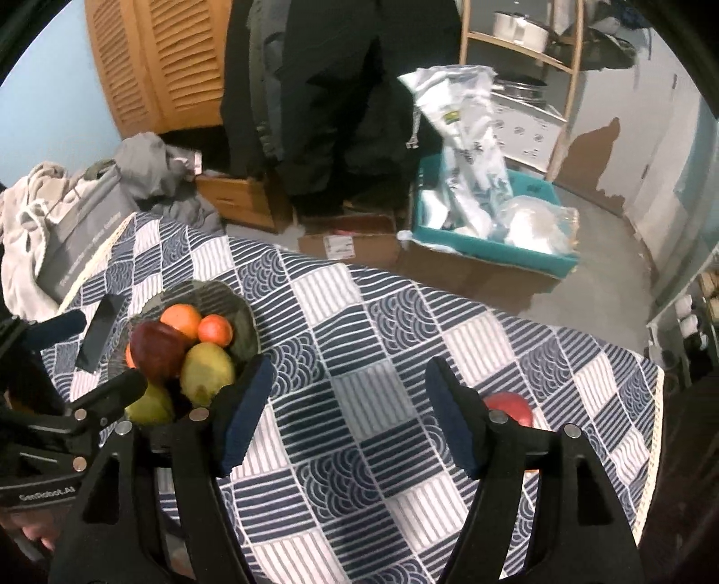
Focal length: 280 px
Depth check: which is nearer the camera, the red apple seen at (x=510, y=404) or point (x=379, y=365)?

the red apple seen at (x=510, y=404)

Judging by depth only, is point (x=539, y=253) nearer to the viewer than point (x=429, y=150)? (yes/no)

yes

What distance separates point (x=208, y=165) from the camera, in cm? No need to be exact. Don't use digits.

eighty-six centimetres

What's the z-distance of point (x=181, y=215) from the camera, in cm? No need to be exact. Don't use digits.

seventy-nine centimetres

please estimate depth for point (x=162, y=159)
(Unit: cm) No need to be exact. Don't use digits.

sixty-four centimetres

